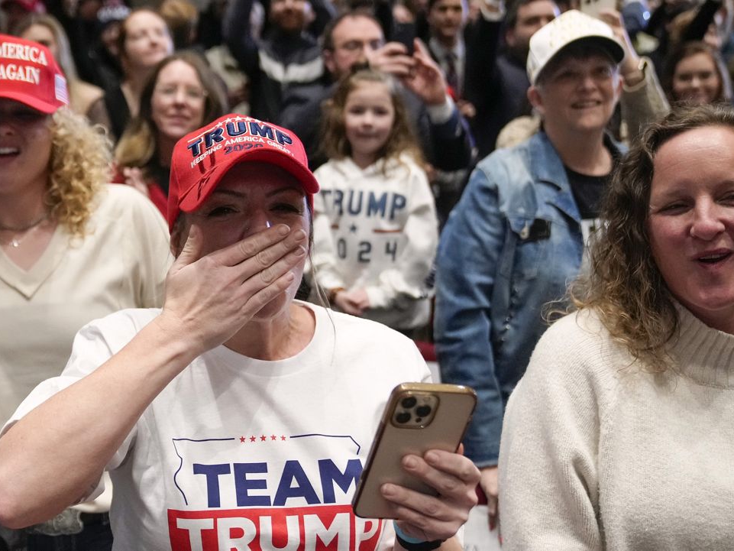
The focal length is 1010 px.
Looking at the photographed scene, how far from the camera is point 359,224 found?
399 cm

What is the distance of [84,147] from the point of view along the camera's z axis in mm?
2626

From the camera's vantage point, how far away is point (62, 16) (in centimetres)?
724

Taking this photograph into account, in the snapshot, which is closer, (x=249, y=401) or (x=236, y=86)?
(x=249, y=401)

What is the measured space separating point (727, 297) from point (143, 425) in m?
1.07

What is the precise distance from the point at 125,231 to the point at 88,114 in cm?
223

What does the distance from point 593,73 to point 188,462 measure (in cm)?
183

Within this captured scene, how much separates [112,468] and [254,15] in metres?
4.11

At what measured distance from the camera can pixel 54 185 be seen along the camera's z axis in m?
2.57

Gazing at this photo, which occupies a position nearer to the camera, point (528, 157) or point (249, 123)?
point (249, 123)

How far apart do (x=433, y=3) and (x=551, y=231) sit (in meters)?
2.92

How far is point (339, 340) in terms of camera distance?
178cm

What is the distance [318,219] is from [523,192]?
133cm

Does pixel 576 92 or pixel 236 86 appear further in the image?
pixel 236 86

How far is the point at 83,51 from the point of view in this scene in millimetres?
6555

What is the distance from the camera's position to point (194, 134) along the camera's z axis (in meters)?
1.74

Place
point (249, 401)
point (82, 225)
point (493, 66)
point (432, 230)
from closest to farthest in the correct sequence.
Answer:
point (249, 401) < point (82, 225) < point (432, 230) < point (493, 66)

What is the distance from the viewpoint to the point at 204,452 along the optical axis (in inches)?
64.0

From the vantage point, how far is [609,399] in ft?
6.05

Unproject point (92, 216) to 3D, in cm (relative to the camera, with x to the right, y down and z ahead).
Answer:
(-70, -15, 255)

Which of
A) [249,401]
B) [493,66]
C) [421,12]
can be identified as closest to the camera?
[249,401]

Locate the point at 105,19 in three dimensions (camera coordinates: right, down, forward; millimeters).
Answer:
(-1783, -1748, 6808)

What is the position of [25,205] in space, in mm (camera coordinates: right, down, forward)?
(-881, -180, 2566)
